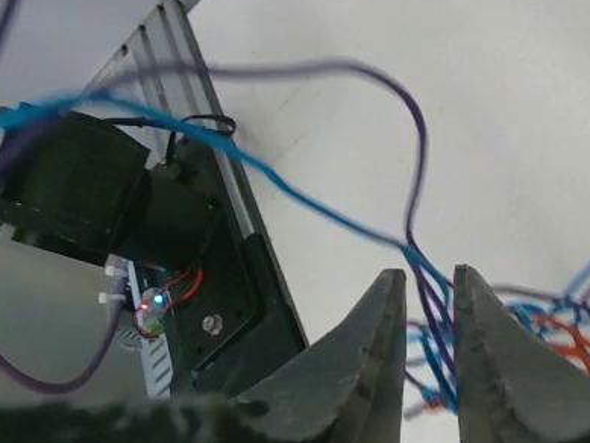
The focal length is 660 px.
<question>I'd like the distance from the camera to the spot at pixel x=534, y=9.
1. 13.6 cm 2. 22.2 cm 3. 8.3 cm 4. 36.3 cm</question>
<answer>4</answer>
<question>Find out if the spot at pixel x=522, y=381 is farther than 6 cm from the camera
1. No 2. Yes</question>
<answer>2</answer>
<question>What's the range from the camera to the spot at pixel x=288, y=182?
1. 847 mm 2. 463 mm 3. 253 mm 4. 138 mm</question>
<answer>2</answer>
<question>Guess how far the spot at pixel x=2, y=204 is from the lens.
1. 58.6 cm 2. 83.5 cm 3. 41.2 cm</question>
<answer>3</answer>
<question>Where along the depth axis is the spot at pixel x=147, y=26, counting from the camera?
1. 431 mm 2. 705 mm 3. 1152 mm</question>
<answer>2</answer>
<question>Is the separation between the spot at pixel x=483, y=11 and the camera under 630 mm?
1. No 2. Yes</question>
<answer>2</answer>
